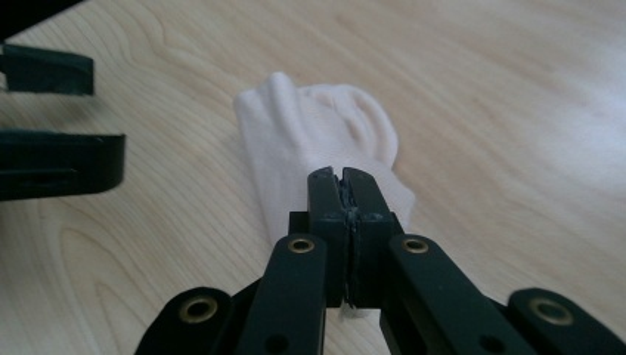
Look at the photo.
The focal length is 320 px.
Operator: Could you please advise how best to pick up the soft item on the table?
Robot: Pinch a raised fold gently and lift
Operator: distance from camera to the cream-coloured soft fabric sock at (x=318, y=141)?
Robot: It's roughly 0.138 m from the lens.
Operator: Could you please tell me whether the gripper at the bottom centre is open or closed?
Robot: Its jaws look closed, with the tips together.
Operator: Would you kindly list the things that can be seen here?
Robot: Pale folded fabric, wooden-look tabletop, black gripper jaws
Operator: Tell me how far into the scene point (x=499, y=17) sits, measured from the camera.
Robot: It's 0.233 m away.
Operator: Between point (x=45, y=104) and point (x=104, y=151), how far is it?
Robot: My estimate is 0.137 m.
